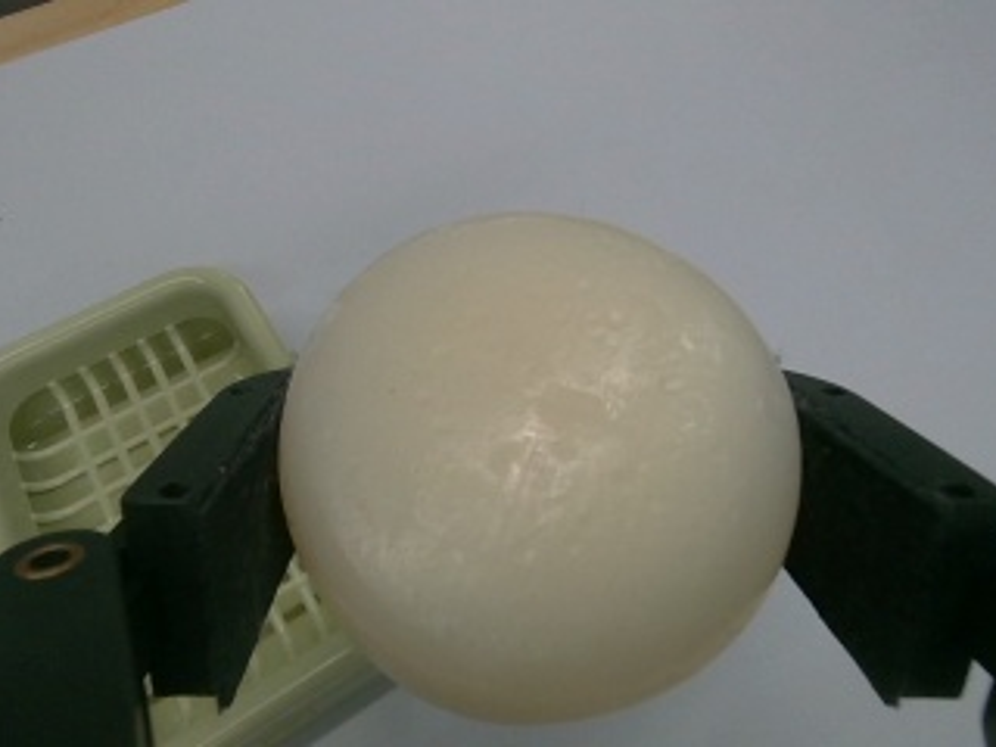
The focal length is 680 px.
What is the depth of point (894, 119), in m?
0.272
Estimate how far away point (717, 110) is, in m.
0.275
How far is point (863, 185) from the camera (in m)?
0.255
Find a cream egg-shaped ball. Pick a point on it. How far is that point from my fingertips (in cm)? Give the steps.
Where the fingertips would meet: at (512, 418), depth ≈ 11.4 cm
Cream egg-shaped ball: at (540, 427), depth ≈ 7.1 cm
Forward = object depth - fingertip depth = 7.1 - 11.4 = -4.3 cm
Right of the fingertips ≈ -0.1 cm
Down from the fingertips ≈ -0.2 cm
Distance = √(forward² + right² + down²) = √((-4.3)² + (-0.1)² + (-0.2)²) = 4.3 cm
